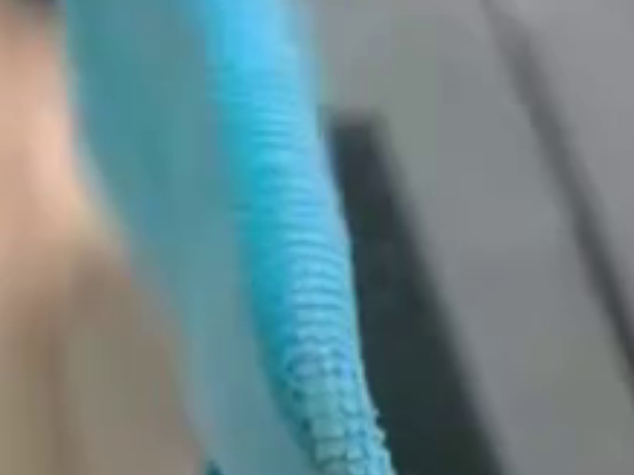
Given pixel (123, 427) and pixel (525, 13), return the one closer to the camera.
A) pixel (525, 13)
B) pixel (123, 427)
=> B) pixel (123, 427)
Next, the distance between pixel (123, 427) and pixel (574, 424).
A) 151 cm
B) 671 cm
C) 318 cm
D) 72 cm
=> A) 151 cm
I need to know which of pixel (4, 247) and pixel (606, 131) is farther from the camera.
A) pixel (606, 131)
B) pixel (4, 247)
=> A) pixel (606, 131)
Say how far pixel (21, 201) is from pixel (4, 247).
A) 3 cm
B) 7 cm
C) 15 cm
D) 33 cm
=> A) 3 cm
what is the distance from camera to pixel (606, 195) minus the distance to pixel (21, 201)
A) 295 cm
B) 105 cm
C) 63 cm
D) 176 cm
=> D) 176 cm
